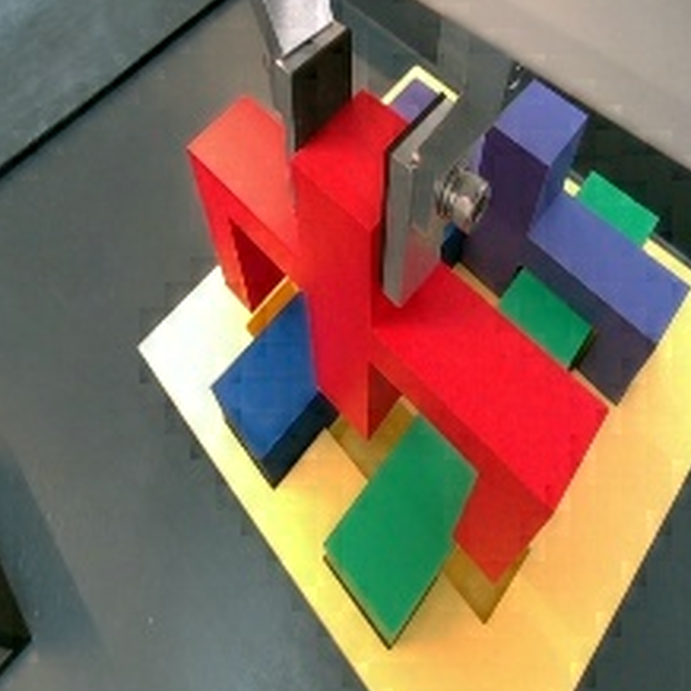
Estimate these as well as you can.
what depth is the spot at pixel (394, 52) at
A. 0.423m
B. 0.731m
A. 0.423m
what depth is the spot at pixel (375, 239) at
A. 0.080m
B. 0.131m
B. 0.131m
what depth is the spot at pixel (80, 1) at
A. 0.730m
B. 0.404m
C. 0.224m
B. 0.404m
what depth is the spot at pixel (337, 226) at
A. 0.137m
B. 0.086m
A. 0.137m
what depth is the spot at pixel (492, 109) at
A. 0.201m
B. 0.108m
B. 0.108m
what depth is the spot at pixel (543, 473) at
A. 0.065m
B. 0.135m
B. 0.135m
